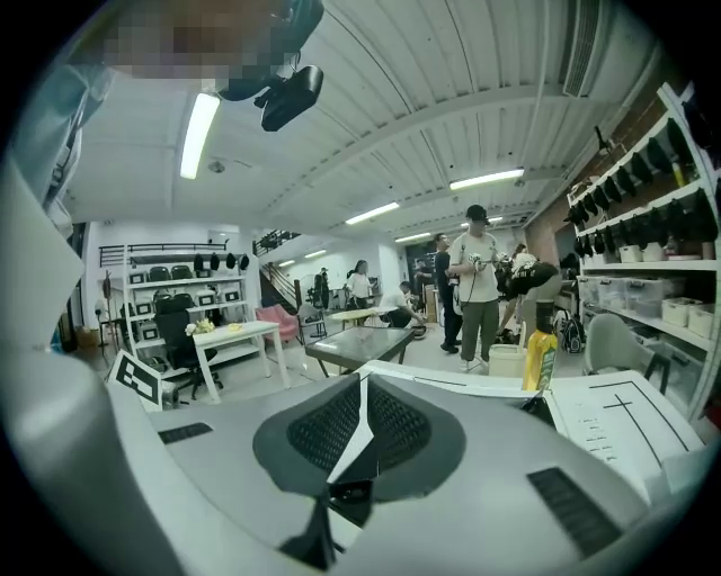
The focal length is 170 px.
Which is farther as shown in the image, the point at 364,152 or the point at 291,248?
the point at 291,248

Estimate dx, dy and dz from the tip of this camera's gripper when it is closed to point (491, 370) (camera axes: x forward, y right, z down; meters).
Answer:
(1.054, 1.079, 0.627)

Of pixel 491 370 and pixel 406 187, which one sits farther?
pixel 406 187

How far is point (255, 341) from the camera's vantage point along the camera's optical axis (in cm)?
291.0

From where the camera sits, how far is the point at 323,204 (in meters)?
3.43

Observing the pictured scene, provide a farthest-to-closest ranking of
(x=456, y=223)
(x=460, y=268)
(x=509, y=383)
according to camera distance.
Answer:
1. (x=456, y=223)
2. (x=460, y=268)
3. (x=509, y=383)

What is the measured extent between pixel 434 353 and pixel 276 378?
7.262ft

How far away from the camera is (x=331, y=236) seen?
15.542 ft

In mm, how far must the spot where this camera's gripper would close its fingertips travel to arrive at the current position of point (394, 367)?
463

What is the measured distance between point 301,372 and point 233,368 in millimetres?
1245

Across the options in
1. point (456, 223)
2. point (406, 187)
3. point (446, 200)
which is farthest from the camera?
point (456, 223)

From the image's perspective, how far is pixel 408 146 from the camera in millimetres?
1951

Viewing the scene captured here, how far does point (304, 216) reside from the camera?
3884mm

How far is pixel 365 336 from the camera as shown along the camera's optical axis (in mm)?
1312

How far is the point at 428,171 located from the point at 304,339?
417.9 cm

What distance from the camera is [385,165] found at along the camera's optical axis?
237.6 centimetres

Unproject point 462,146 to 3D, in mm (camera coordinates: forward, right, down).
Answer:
(1859, 1449, -2154)

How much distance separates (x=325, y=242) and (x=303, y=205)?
169.9 cm

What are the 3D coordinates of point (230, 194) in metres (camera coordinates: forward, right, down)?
(2.288, -2.394, -1.720)

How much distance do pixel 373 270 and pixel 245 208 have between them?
364.4 cm

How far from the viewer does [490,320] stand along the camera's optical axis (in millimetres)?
1508

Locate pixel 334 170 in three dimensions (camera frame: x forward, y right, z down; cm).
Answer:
(210.2, -44.7, -172.5)

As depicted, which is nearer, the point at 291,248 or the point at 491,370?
the point at 491,370

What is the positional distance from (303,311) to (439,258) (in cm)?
272.7

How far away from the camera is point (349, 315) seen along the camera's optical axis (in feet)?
6.99

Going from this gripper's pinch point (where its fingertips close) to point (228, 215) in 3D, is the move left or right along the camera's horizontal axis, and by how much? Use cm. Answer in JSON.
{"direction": "left", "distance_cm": 286.1}

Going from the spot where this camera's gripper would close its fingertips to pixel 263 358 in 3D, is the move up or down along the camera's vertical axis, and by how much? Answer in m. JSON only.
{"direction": "down", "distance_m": 0.854}
